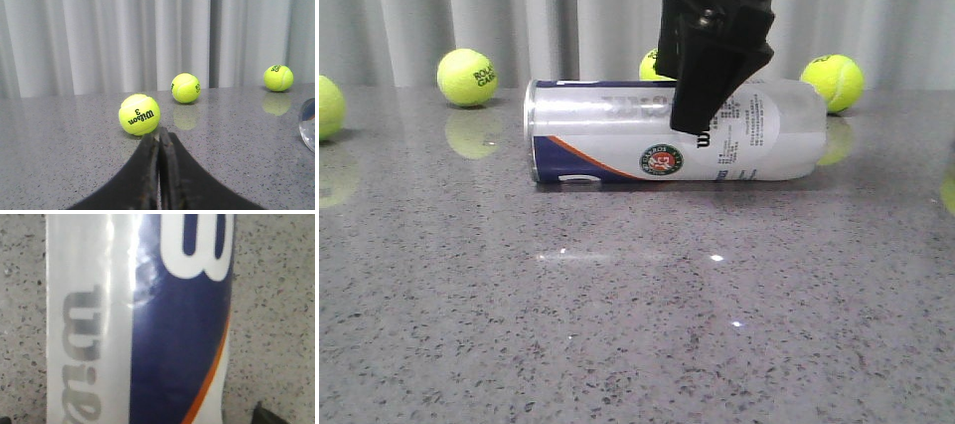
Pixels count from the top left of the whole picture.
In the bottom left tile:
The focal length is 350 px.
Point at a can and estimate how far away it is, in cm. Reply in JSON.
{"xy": [135, 358], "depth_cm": 10.5}
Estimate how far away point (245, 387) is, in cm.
20.2
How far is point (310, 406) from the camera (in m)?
0.215
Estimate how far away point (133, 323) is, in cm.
10.4
